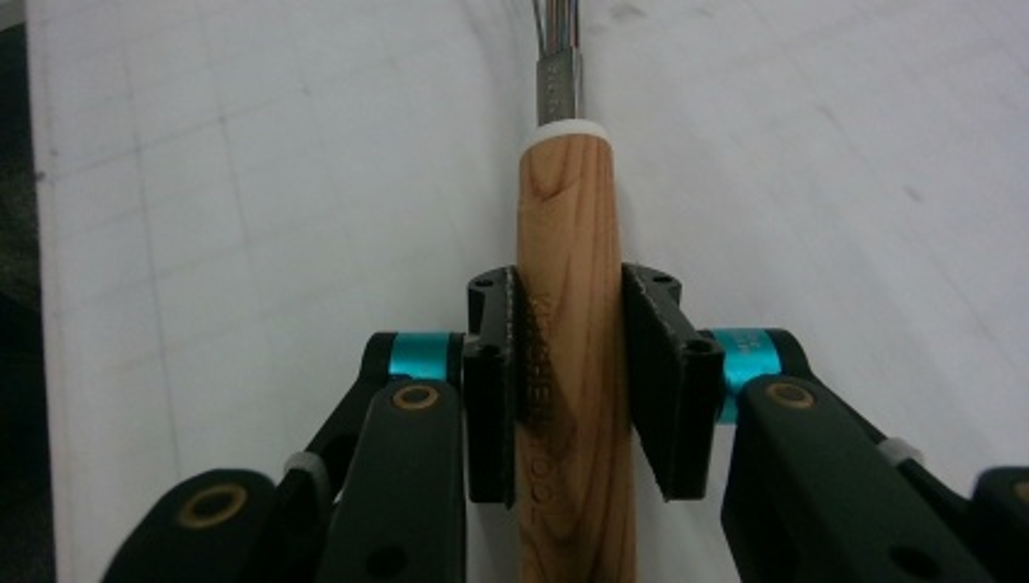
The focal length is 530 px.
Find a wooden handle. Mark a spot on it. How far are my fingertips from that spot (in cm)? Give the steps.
Where the fingertips would meet: at (555, 321), depth ~ 11.2 cm
Wooden handle: at (576, 523), depth ~ 7.1 cm
Forward = object depth - fingertip depth = 7.1 - 11.2 = -4.1 cm
Right of the fingertips ~ 0.0 cm
Down from the fingertips ~ 2.5 cm
Total distance = sqrt(forward**2 + right**2 + down**2) = sqrt((-4.1)**2 + 0.0**2 + 2.5**2) = 4.8 cm
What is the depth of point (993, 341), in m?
0.103
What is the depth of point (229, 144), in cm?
13.6
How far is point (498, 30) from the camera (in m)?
0.141
